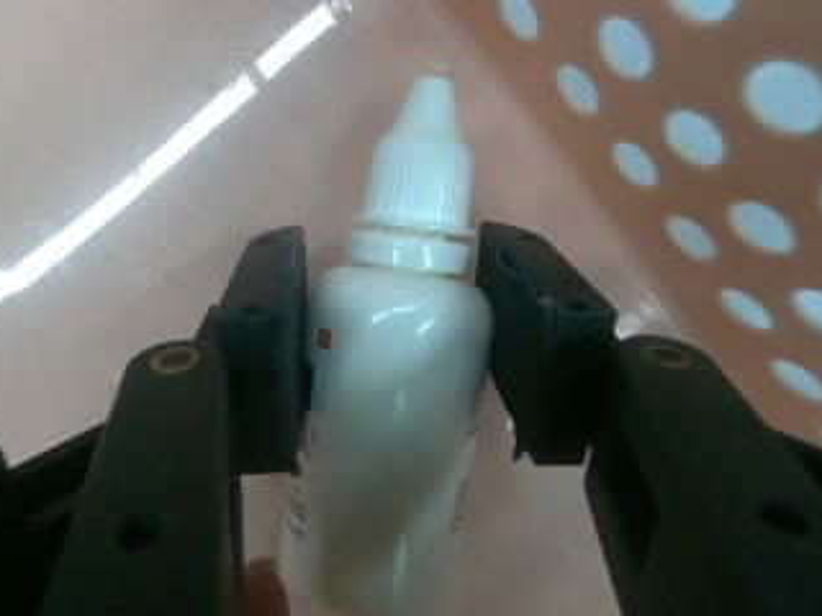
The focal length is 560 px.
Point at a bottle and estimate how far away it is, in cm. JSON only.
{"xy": [396, 327], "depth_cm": 8.4}
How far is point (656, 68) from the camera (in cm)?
7.0
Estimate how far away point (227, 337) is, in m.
0.077
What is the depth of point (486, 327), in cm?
8.9
